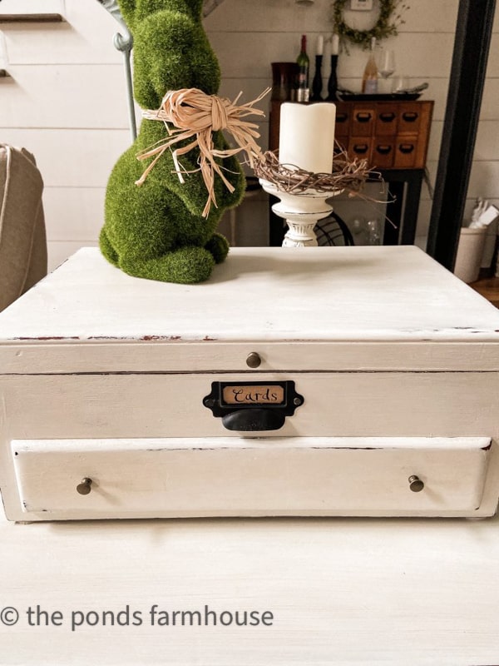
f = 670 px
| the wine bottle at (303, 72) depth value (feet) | 9.9 |
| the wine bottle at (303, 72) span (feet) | 1.0 |
